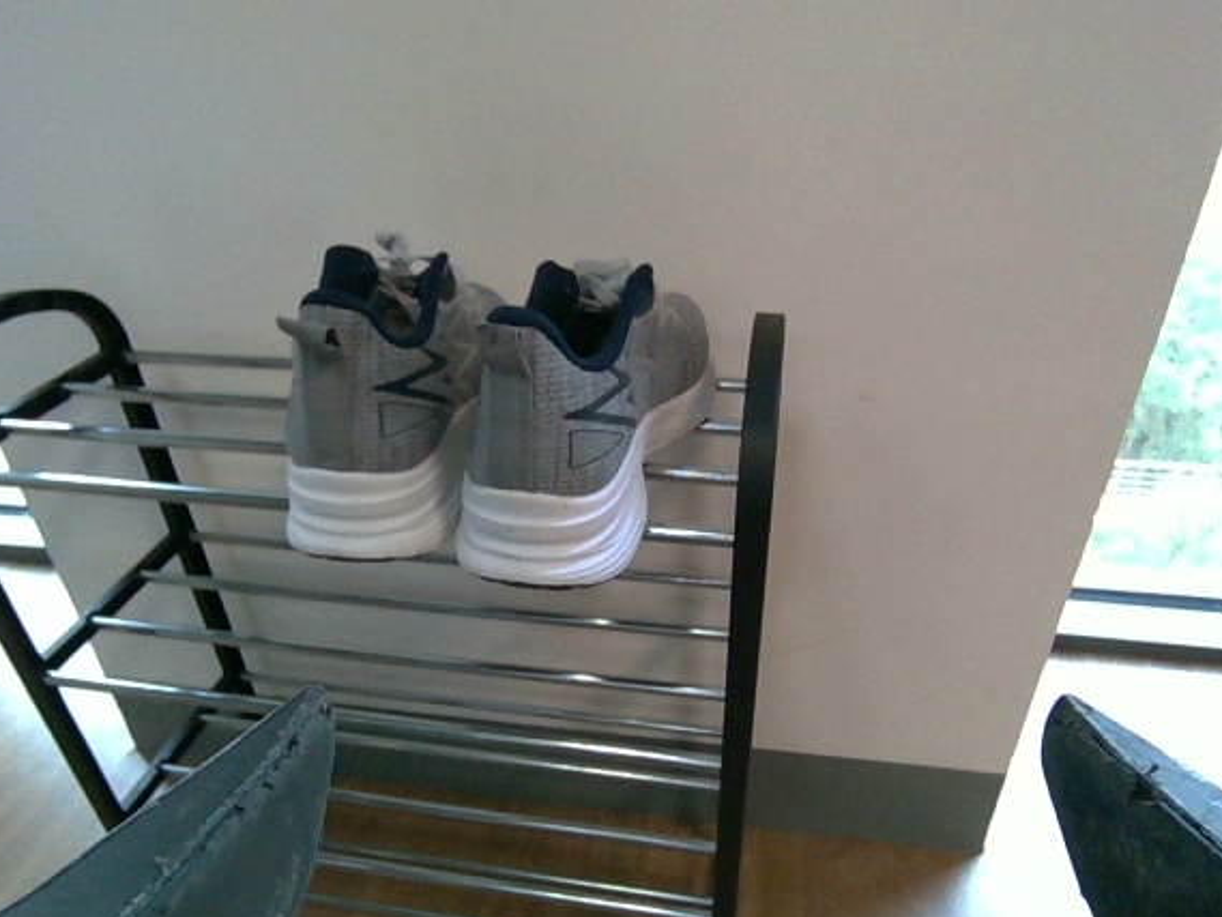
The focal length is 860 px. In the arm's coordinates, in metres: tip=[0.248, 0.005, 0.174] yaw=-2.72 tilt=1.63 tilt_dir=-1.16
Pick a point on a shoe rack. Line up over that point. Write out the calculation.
Shoe rack: at (744, 645)
Spot straight below the gripper: below the picture
Offset right in the picture ≈ 0.052 m
Offset up in the picture ≈ 0.292 m
Picture right, in the arm's axes = (cos(yaw), sin(yaw)) = (cos(-2.72), sin(-2.72)) = (-0.912, -0.409)
Picture up, in the arm's axes = (-sin(yaw), cos(yaw)) = (0.409, -0.912)
Move = offset right · picture right + offset up · picture up = 0.052 · (-0.912, -0.409) + 0.292 · (0.409, -0.912) = (0.072, -0.288) m
Target = tip + move = (0.248, 0.005) + (0.072, -0.288) = (0.320, -0.283) m
Distance to move = √(0.072² + (-0.288)²) = 0.297 m
Lined up before the move (within 0.02 m)? 0.297 ≥ 0.02, so no
